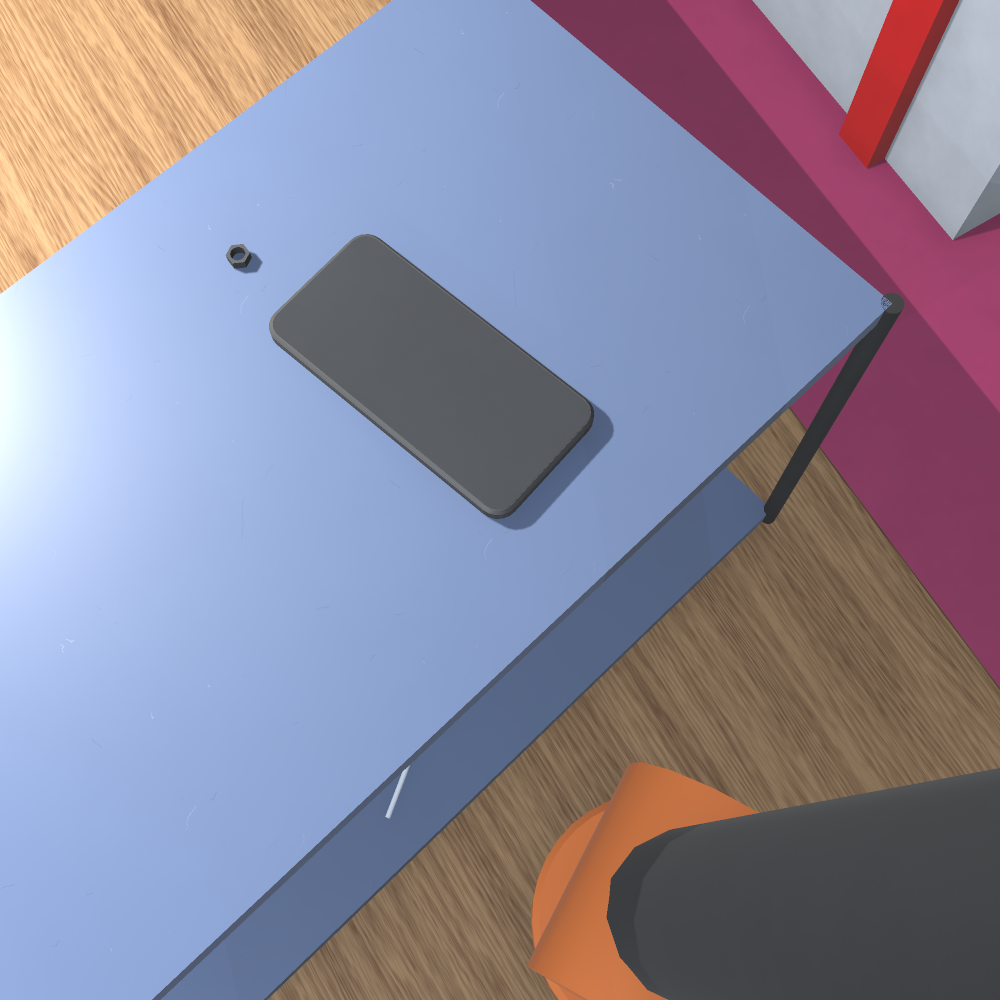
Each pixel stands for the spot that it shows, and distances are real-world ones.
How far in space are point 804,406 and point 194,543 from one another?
1233 millimetres

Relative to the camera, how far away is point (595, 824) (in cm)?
75.7

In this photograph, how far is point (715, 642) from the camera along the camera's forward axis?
83.1 cm

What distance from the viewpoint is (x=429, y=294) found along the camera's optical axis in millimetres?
578

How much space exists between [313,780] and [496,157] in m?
0.301

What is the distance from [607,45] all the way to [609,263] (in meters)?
1.374

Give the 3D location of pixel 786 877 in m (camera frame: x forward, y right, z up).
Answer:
(0.376, 0.084, -0.110)

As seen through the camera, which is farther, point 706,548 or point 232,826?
point 706,548

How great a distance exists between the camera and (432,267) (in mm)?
592

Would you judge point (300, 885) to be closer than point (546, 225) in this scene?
No

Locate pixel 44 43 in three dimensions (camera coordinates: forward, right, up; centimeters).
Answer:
(99.4, -35.2, 35.3)

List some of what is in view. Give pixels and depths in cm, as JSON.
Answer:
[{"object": "nut", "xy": [236, 250], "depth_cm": 59.2}]

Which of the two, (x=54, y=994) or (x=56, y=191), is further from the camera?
(x=56, y=191)

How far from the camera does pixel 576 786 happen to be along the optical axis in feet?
2.622

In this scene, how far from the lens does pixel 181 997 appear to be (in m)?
0.744

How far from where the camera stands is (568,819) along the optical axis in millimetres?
792

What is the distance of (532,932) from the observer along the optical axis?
755mm

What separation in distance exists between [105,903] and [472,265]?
0.313 metres
